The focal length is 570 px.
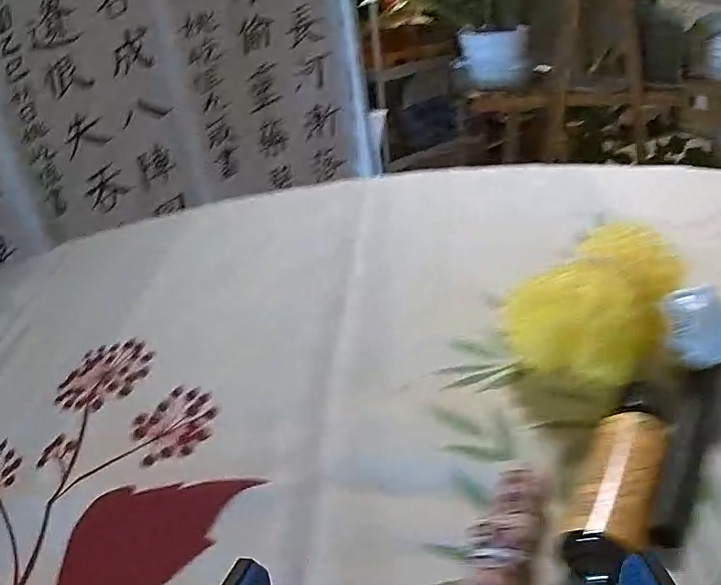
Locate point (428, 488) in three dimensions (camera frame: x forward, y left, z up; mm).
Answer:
(173, -22, -63)

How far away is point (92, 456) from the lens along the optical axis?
0.21 m

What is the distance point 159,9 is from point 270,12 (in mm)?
198

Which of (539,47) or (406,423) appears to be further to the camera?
(539,47)

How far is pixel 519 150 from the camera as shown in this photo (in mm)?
1380

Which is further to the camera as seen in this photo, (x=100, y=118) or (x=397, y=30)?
(x=397, y=30)

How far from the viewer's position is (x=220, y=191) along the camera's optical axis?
3.222 feet

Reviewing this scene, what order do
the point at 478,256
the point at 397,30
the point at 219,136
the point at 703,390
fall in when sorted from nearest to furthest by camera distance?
the point at 703,390 < the point at 478,256 < the point at 219,136 < the point at 397,30

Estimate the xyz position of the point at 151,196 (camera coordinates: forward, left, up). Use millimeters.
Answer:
(908, 355, 176)

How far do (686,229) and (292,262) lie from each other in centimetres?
23.4

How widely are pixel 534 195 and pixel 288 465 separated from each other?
0.25 meters

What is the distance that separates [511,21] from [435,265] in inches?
44.11

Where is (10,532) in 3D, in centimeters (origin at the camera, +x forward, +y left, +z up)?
(18.5, 15.0, -8.7)

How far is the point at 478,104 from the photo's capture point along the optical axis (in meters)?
1.15

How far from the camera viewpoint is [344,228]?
0.35 metres

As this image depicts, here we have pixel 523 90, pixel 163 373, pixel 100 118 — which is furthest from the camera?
pixel 523 90

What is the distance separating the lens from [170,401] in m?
0.23

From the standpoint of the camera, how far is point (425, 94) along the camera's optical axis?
4.640 feet

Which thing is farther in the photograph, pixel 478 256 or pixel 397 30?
pixel 397 30

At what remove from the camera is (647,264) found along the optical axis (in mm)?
192

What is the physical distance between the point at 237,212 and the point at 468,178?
16.5 centimetres

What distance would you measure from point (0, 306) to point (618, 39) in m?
1.23

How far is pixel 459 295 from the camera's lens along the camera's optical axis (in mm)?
267
